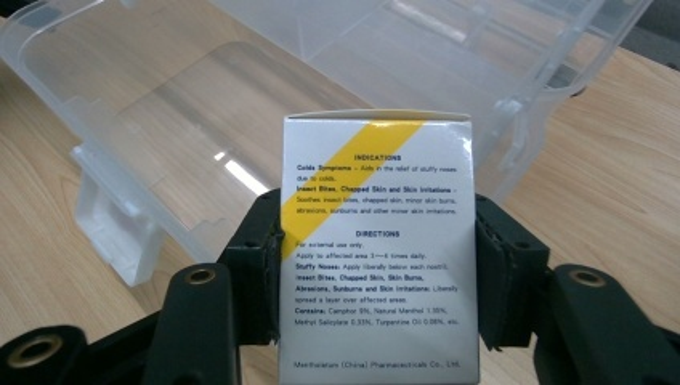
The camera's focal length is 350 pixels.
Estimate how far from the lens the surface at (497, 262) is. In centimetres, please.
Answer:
7.4
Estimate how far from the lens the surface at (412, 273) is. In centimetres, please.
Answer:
8.2
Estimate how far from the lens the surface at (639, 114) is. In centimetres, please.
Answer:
32.0
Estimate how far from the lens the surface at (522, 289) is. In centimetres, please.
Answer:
7.1
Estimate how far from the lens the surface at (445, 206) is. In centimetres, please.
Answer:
8.5
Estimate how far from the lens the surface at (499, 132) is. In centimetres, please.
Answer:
14.1
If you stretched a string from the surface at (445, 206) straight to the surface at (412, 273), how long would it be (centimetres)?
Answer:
1.8
